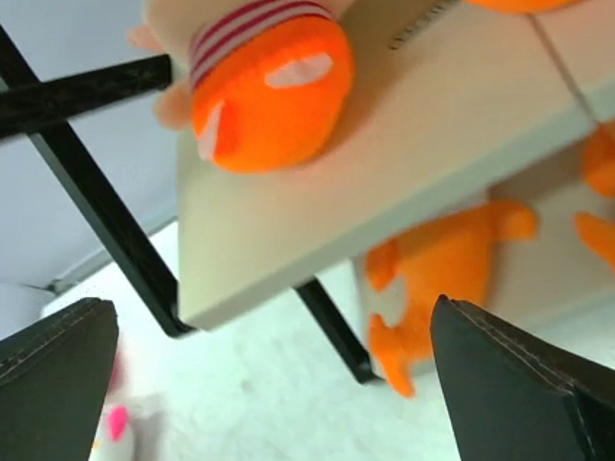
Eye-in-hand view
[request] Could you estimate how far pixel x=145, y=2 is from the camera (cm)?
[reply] Looks like 30.3cm.
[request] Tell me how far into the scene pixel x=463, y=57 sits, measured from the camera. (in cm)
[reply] 25.5cm from the camera.
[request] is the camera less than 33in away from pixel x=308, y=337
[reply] yes
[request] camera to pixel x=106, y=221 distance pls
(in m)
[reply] Its depth is about 0.331m.
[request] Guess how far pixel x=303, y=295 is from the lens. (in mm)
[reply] 474mm from the camera.
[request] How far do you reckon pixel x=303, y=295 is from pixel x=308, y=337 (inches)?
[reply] Close to 4.0in.
